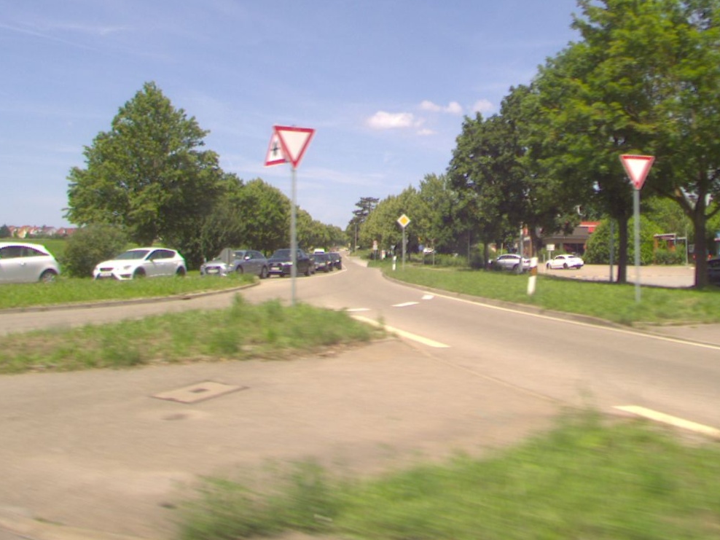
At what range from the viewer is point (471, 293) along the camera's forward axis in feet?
67.8

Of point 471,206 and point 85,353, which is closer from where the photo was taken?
point 85,353

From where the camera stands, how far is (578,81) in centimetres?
2378

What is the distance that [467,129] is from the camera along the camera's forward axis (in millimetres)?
52188

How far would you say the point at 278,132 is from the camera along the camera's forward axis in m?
12.5

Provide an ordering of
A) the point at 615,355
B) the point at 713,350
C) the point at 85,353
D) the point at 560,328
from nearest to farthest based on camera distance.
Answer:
the point at 85,353 → the point at 615,355 → the point at 713,350 → the point at 560,328

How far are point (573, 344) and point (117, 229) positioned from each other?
105 ft

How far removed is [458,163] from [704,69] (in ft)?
101

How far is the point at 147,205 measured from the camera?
40031 mm

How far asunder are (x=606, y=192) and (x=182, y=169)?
23.7 meters

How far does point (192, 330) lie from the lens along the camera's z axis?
9.31 m

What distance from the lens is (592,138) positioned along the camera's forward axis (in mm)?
23083

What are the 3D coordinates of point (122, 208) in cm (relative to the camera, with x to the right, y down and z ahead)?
(-1335, -344, 4157)

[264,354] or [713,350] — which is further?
[713,350]

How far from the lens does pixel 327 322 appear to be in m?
9.85

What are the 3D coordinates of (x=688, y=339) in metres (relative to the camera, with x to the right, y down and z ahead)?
(5.77, 1.18, 12.25)

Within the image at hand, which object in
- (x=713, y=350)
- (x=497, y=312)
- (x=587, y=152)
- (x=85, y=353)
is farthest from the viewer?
(x=587, y=152)

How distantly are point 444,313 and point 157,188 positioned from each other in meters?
29.9

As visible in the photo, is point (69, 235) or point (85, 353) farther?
point (69, 235)

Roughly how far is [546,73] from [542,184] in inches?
566

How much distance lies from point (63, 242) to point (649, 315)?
101 feet

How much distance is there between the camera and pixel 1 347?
8.71 m

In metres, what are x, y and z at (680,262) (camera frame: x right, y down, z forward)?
(35.08, -0.72, 75.88)
